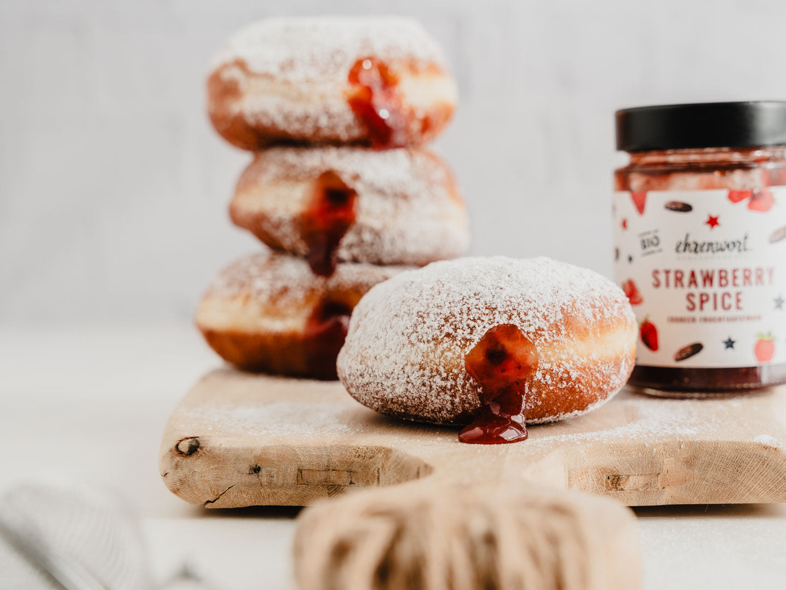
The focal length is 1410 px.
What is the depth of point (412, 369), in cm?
45.4
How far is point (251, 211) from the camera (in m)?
0.58
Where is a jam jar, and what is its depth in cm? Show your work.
Location: (712, 244)
Opposite edges: (704, 105), (721, 389)
Apparent size = √((721 - 704)² + (389 - 105)²) = 285 px
True size ≈ 10.2 cm
Depth = focal length · true size / apparent size = 1410 · 10.2 / 285 = 50.5 cm
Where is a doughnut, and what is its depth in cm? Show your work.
Location: (491, 345)
Opposite edges: (340, 354), (636, 334)
Apparent size = √((636 - 340)² + (354 - 334)²) = 297 px
True size ≈ 9.6 cm
Depth = focal length · true size / apparent size = 1410 · 9.6 / 297 = 45.6 cm
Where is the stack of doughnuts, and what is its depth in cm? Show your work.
Location: (326, 182)
Opposite edges: (281, 373), (366, 17)
Apparent size = √((366 - 281)² + (373 - 17)²) = 366 px
True size ≈ 14.8 cm
Depth = focal length · true size / apparent size = 1410 · 14.8 / 366 = 57.0 cm
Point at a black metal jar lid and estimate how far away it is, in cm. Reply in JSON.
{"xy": [707, 124], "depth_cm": 49.5}
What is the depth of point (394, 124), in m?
0.57
